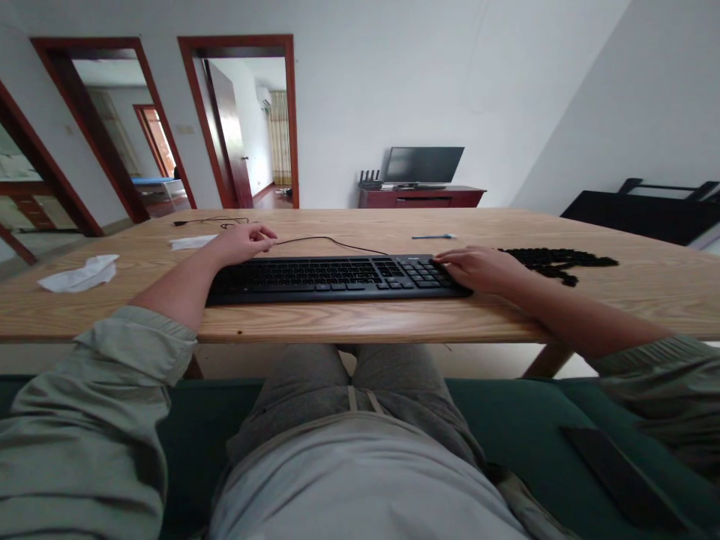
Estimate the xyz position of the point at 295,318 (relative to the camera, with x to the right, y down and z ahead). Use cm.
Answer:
(-8.8, 8.6, 30.0)

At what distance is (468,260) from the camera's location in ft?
1.259

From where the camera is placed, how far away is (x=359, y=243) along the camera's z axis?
563mm

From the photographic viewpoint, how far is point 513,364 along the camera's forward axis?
3.690 ft

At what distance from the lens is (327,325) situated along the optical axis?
0.979 ft

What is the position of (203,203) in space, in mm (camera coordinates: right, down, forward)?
(-1854, -1036, 2390)

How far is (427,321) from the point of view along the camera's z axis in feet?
1.081

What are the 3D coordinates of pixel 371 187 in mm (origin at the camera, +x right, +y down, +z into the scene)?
(90, -1087, 2393)

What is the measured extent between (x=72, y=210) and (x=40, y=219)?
80.0 centimetres

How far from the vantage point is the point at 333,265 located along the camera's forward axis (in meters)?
0.413

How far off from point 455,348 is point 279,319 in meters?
1.120

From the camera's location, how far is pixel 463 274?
385 millimetres

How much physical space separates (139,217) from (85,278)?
10.961ft

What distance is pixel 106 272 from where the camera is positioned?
0.329m

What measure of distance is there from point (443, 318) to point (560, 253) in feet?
1.349

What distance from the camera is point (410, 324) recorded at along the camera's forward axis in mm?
322

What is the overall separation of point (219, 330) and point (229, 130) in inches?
122.38

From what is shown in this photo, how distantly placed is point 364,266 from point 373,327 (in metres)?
0.157
